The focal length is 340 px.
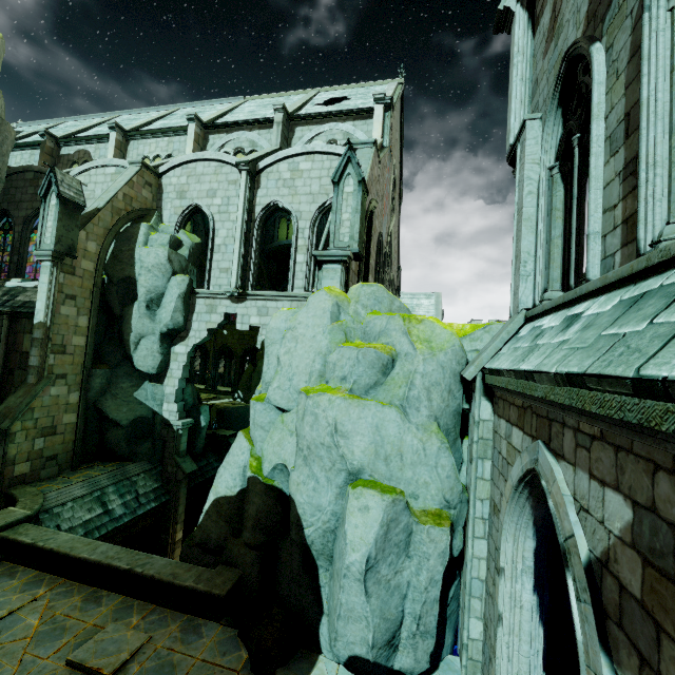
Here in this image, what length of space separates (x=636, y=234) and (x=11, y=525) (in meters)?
15.5

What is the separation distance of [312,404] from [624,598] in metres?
5.73

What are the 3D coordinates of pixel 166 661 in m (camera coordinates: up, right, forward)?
(-6.55, -3.46, 6.82)

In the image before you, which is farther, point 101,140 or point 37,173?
point 101,140

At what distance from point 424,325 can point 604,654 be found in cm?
607

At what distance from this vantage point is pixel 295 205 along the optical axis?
53.3 feet

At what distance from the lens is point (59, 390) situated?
45.3 feet

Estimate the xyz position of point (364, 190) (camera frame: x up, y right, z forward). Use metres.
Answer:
(4.74, 0.87, 10.88)

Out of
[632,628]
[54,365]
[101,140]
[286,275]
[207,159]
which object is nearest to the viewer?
[632,628]

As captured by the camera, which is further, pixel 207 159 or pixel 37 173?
pixel 37 173

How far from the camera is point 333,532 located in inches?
280

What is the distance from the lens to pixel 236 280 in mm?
15992

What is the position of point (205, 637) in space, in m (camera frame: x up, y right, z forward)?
(-6.62, -2.92, 7.44)

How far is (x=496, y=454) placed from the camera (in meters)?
6.54

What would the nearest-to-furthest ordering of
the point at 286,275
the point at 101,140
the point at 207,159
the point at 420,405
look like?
the point at 420,405 → the point at 207,159 → the point at 101,140 → the point at 286,275

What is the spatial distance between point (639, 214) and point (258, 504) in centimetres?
940

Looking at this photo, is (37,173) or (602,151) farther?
(37,173)

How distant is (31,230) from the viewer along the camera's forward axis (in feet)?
66.4

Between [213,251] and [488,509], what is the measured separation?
16.0m

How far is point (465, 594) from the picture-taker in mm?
6824

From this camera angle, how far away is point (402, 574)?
6262 mm

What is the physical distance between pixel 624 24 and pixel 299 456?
352 inches

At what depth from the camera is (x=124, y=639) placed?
23.5 feet
